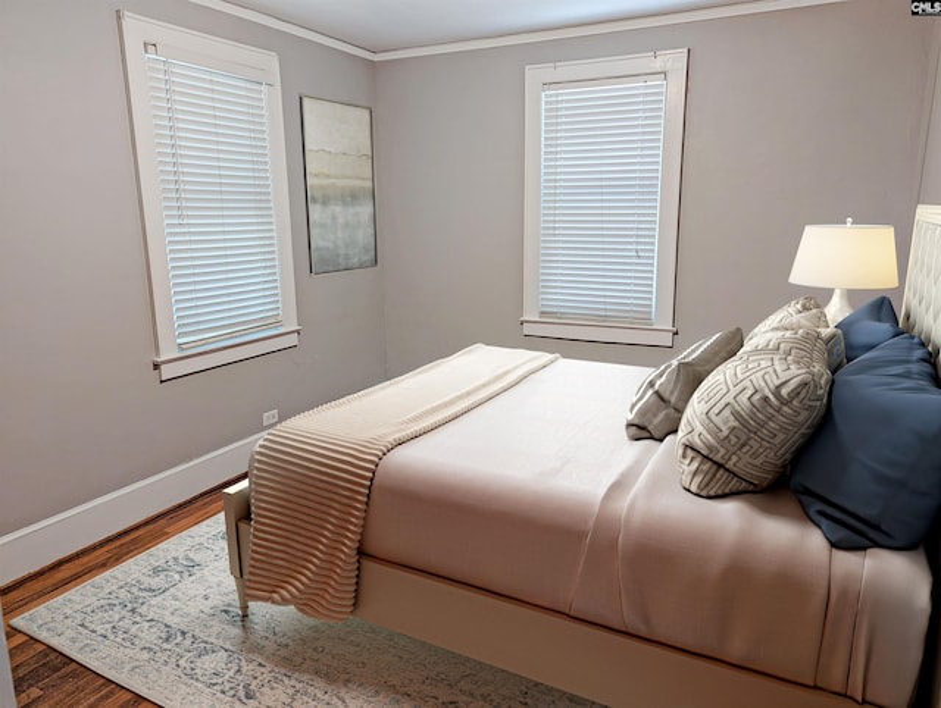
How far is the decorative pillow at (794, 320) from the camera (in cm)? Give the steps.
Opposite edges: (749, 332), (845, 362)
Real span ≈ 33.1 cm
Span in the image = √((845 - 749)² + (362 - 332)²) = 101 px
Focal length ≈ 630 px
Distance from the camera = focal length · real span / span in the image = 630 · 33.1 / 101 = 206.5 cm
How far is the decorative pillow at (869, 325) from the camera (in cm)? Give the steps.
Opposite edges: (843, 342), (896, 313)
Real span ≈ 20.1 cm
Span in the image = √((896 - 843)² + (342 - 313)²) = 60 px
Distance from the camera = focal length · real span / span in the image = 630 · 20.1 / 60 = 211.1 cm
